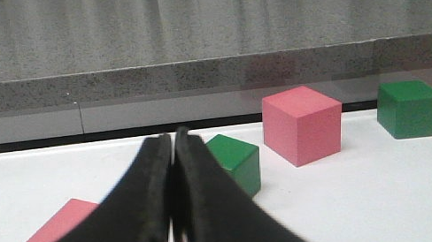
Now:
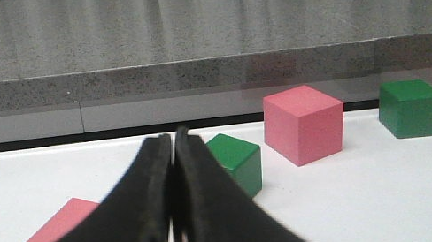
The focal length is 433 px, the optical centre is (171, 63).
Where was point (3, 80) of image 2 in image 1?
[3, 81]
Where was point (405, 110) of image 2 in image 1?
[403, 111]
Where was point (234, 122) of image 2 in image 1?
[233, 123]
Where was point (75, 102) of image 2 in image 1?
[75, 103]
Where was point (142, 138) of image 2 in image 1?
[142, 138]
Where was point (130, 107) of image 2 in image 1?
[129, 108]
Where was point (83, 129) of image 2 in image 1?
[82, 130]
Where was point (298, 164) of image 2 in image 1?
[297, 165]
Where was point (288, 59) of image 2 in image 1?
[286, 60]
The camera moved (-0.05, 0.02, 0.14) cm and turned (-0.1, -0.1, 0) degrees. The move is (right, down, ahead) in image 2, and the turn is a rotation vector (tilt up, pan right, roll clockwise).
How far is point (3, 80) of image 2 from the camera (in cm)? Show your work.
Match in image 1: (3, 81)
Lens distortion: small
Without the rotation = (3, 81) rotated by (0.1, 0.1, 0) degrees = (4, 80)
Parallax in x = 4 - 3 = 1 px, too small to triangulate
Depth by eye ≈ 53.3 cm
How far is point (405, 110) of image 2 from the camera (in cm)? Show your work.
Match in image 1: (403, 111)
Lens distortion: small
Without the rotation = (403, 111) rotated by (0.1, 0.1, 0) degrees = (404, 110)
Parallax in x = 404 - 405 = -1 px, too small to triangulate
Depth by eye ≈ 48.1 cm
